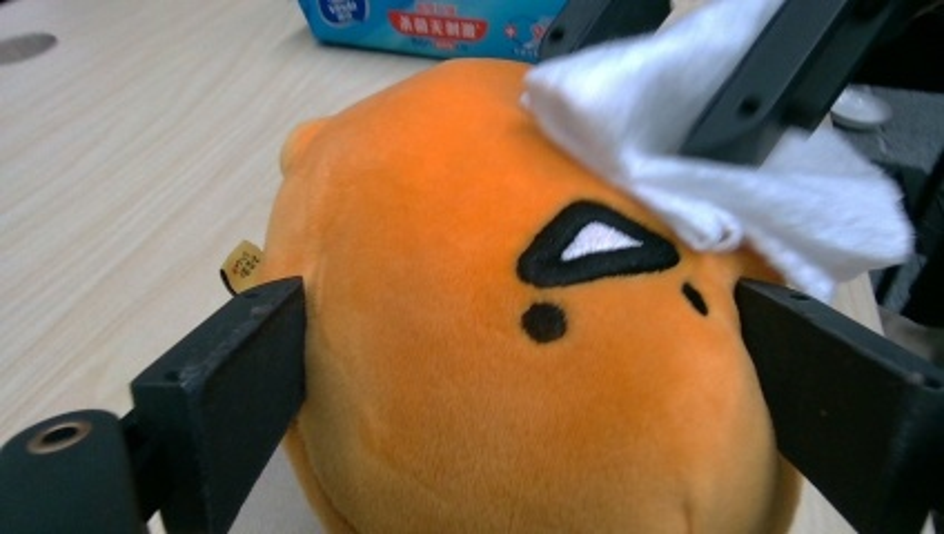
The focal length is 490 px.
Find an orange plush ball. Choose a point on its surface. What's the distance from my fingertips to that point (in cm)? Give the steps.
Where the fingertips would meet: pixel (513, 299), depth ~ 11.4 cm
Orange plush ball: pixel (535, 401), depth ~ 7.1 cm
Ahead = object depth - fingertip depth = 7.1 - 11.4 = -4.3 cm
Right of the fingertips ~ 0.0 cm
Down from the fingertips ~ 1.2 cm
Straight-line distance = sqrt(ahead**2 + right**2 + down**2) = sqrt((-4.3)**2 + 0.0**2 + 1.2**2) = 4.5 cm
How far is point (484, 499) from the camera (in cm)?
7.0
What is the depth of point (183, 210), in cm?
21.9
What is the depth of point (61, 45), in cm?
33.1
